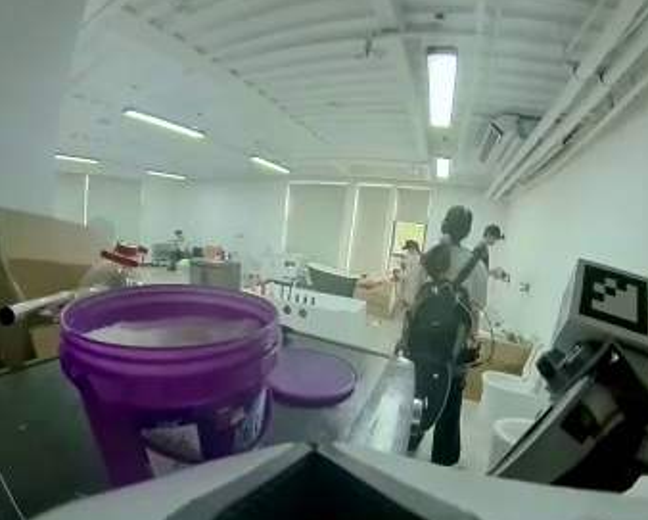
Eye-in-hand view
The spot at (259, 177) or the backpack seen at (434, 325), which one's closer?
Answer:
Depth-wise, of the backpack seen at (434, 325) and the spot at (259, 177), the nearer is the backpack seen at (434, 325).
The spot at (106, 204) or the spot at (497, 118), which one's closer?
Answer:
Depth-wise, of the spot at (497, 118) and the spot at (106, 204), the nearer is the spot at (497, 118).
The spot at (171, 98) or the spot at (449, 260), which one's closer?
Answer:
Depth-wise, of the spot at (449, 260) and the spot at (171, 98), the nearer is the spot at (449, 260).
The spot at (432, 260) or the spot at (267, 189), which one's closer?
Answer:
Depth-wise, of the spot at (267, 189) and the spot at (432, 260), the nearer is the spot at (432, 260).
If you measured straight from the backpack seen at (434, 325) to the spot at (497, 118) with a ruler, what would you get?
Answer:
The backpack seen at (434, 325) and the spot at (497, 118) are 2.59 m apart.
